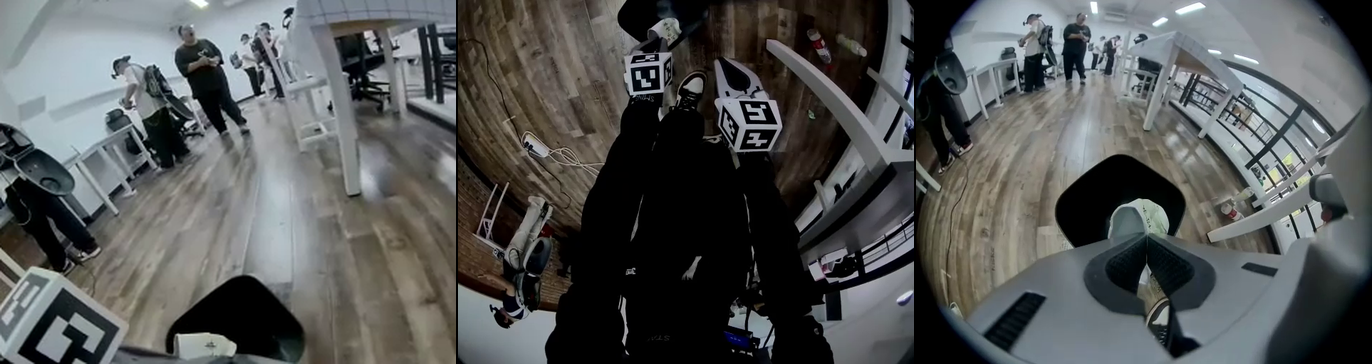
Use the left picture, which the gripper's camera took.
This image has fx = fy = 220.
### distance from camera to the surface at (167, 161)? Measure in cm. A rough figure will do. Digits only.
288

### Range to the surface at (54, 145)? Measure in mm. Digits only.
2418

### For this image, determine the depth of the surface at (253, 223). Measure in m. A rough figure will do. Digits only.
1.01

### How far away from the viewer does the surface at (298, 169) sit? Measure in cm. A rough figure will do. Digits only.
133

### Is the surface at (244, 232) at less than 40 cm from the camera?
nope

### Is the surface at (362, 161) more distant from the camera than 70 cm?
yep

